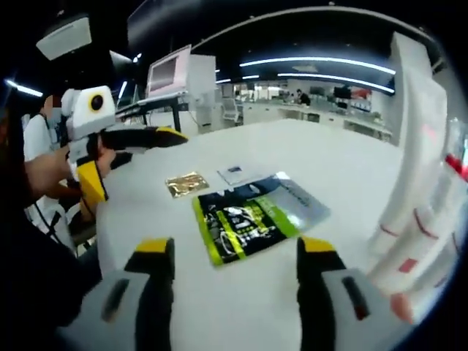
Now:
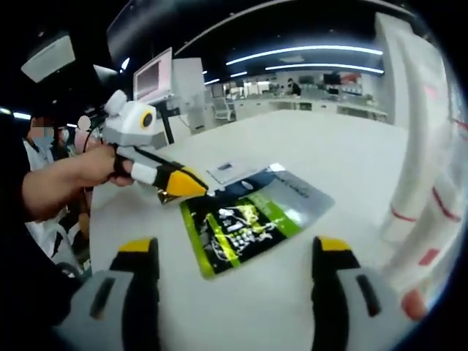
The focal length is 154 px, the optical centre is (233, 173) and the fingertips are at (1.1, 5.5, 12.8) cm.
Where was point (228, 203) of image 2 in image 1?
[236, 203]
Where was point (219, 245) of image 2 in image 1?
[227, 239]
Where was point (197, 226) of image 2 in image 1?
[207, 221]
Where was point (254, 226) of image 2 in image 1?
[259, 226]
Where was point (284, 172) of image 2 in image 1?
[289, 180]
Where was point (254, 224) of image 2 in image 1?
[260, 224]
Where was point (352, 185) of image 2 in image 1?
[349, 199]
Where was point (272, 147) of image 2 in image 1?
[277, 154]
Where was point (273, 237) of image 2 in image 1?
[275, 236]
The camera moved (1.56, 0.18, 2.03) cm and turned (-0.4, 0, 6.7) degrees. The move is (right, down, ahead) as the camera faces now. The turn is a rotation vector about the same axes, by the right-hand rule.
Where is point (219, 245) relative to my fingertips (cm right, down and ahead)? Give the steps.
In image 1: (227, 239)
Lens distortion: too large to triangulate
Depth by eye ≈ 13.3 cm
Right of the camera ≈ -1.3 cm
Down from the camera ≈ 6.7 cm
Offset = (right, down, depth) - fingertips = (-1.3, 6.7, 13.3) - (1.1, 5.5, 12.8) = (-2.4, 1.2, 0.5) cm
Between the fingers? maybe
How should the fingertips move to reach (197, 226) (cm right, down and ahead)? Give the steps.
In image 1: (207, 221)
Lens distortion: too large to triangulate
Depth by eye ≈ 15.9 cm
Right of the camera ≈ -4.0 cm
Down from the camera ≈ 5.8 cm
Offset = (right, down, depth) - fingertips = (-4.0, 5.8, 15.9) - (1.1, 5.5, 12.8) = (-5.1, 0.3, 3.1) cm
Between the fingers? no
